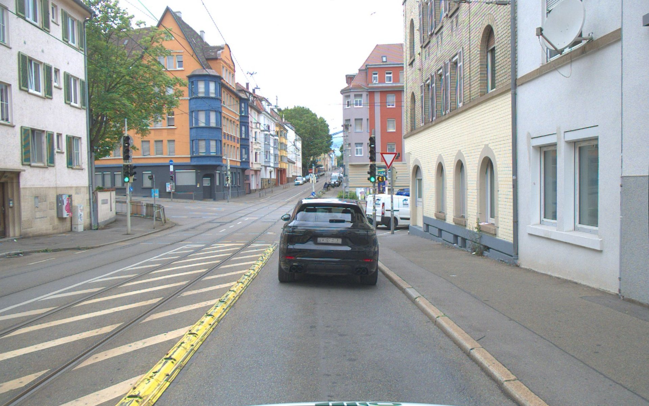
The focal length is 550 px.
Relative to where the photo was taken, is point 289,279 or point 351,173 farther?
point 351,173

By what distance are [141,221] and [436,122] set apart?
872 inches

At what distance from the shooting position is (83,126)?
28388mm

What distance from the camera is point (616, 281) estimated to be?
8.32 metres

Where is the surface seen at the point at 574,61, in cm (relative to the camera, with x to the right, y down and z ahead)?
(424, -229, 947)

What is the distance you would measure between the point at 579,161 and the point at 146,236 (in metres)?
20.3

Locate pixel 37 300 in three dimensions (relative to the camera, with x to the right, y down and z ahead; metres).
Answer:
(-4.66, 1.54, 8.71)

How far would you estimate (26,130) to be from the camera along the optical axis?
2272 cm

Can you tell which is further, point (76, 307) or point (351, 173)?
point (351, 173)

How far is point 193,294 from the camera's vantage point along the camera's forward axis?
934cm

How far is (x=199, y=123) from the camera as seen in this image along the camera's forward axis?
6555 cm

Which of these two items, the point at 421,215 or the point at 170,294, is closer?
the point at 170,294

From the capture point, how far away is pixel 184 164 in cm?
6641

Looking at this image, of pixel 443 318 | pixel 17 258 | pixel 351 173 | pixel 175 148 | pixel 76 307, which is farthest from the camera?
pixel 351 173

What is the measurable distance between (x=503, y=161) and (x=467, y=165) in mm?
3089

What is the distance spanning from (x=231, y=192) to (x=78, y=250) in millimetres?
57635

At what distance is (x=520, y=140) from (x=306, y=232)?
17.5 feet

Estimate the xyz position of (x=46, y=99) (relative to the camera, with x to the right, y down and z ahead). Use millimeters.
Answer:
(-12703, -4293, 24472)

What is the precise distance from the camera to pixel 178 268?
42.8ft

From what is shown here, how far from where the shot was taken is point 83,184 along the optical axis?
92.6 ft

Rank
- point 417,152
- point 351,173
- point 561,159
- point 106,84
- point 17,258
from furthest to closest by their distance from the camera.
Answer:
1. point 351,173
2. point 106,84
3. point 417,152
4. point 17,258
5. point 561,159

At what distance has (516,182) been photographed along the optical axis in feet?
39.4

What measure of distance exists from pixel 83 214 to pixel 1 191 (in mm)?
5875
